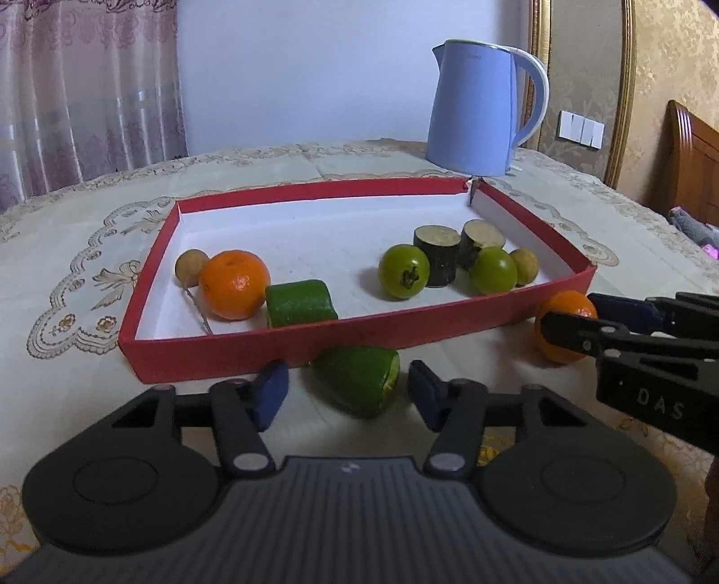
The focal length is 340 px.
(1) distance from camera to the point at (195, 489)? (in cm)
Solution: ~5cm
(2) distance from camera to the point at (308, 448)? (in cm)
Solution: ~13cm
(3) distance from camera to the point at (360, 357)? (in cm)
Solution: ~15cm
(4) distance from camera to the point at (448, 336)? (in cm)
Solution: ~19cm
